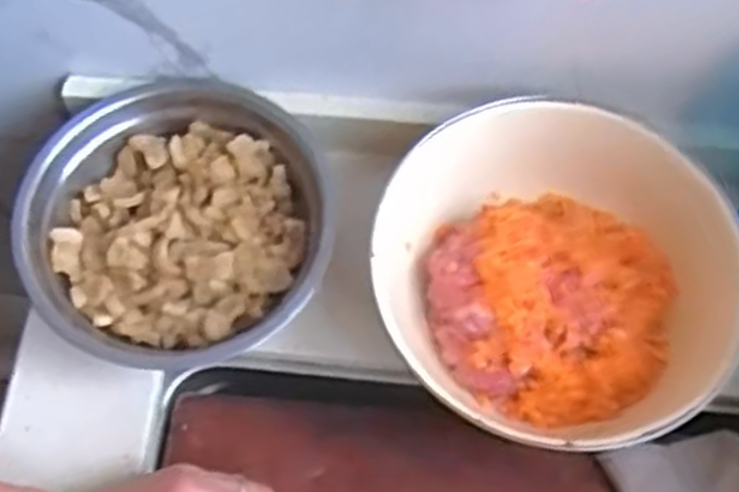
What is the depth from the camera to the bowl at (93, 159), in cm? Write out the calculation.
Edges: (10, 227), (334, 227)
True span parallel to the image plane ≈ 19.8 cm
Span in pixels = 334 − 10 = 324 px
Focal length ≈ 900 px
Depth = focal length × true span / span in pixels = 900 × 19.8 / 324 = 55.0 cm
